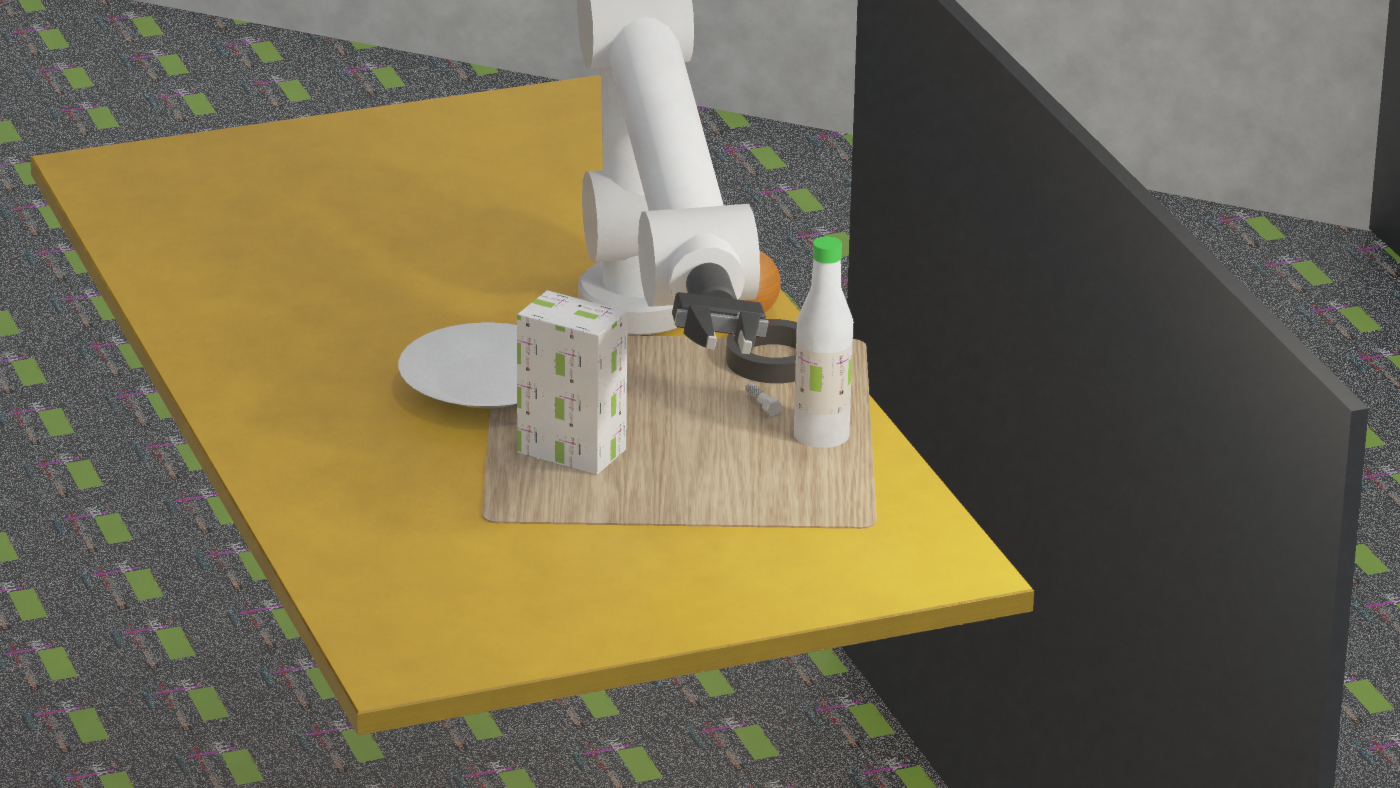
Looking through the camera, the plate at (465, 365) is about 5.5 m away.
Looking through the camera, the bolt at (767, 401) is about 5.4 m away.
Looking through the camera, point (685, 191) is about 5.3 m away.
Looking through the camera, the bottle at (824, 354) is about 5.3 m away.
